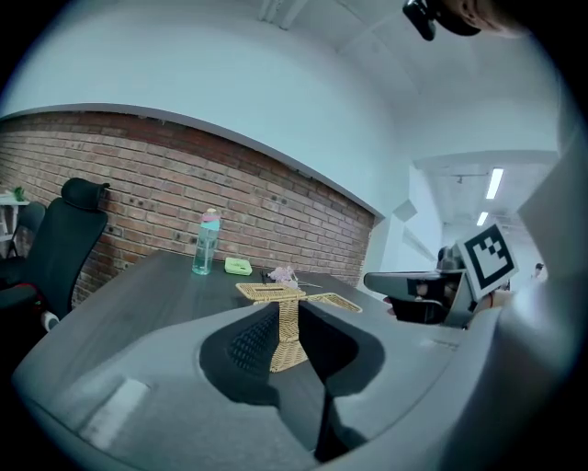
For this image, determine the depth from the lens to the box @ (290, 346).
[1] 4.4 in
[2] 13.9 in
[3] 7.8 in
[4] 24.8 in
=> [3]
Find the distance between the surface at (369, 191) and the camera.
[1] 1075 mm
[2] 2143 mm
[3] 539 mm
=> [1]
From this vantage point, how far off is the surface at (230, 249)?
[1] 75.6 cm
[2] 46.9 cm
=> [1]
